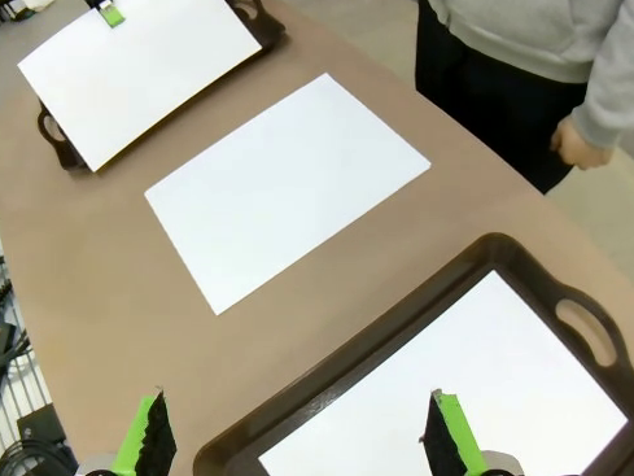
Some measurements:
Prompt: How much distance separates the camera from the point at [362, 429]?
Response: The depth is 403 millimeters.

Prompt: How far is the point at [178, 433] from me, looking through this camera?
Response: The point at [178, 433] sits about 431 millimeters away.

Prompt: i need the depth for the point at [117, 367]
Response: Roughly 475 millimeters.

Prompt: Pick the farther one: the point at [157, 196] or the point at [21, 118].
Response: The point at [21, 118] lies farther out.

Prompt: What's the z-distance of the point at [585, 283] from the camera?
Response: It's roughly 440 millimeters from the lens.

